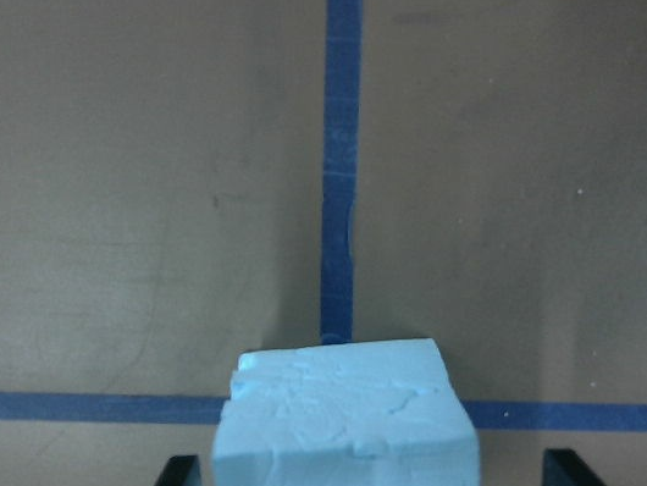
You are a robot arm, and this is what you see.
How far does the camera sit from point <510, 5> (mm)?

159

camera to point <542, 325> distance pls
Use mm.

178

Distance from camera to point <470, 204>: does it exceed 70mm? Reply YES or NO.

YES.

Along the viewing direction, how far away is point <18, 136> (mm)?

167

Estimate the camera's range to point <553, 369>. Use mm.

181

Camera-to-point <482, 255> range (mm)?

174

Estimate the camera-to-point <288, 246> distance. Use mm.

173

